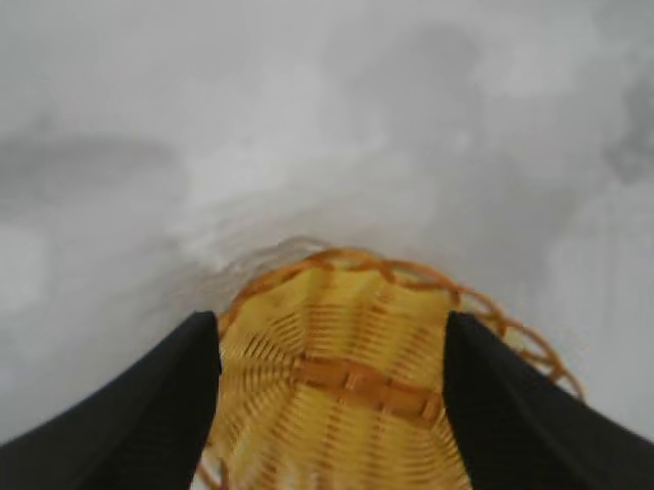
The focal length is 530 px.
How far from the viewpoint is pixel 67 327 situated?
0.24 metres

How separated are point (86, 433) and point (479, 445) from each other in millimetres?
69

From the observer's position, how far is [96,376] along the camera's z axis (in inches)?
9.62

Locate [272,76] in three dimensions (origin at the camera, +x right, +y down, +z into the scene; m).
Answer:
(-0.030, -0.077, 0.263)

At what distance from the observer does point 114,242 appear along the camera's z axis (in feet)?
0.81

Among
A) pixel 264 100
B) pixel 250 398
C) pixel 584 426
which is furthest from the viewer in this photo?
pixel 264 100

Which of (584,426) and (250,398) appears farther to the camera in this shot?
(250,398)

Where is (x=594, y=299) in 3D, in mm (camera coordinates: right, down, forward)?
(138, 36, 281)

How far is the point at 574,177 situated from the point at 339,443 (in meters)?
0.18

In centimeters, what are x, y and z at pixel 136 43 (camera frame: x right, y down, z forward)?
(-9.2, -8.8, 24.7)

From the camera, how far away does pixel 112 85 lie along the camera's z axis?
245 mm

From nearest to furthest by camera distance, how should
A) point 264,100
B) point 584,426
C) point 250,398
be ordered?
point 584,426 < point 250,398 < point 264,100

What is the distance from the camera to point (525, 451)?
0.08 meters

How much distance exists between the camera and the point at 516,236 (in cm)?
27.7

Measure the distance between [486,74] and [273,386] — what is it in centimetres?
18.6

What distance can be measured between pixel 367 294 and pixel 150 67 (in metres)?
0.15

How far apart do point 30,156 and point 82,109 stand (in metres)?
0.03

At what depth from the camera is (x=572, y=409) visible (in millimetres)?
82

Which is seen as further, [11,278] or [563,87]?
[563,87]

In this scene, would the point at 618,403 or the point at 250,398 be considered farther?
the point at 618,403

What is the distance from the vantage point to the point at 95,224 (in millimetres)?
243

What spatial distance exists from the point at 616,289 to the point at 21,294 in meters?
0.29

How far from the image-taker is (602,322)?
28.1 cm
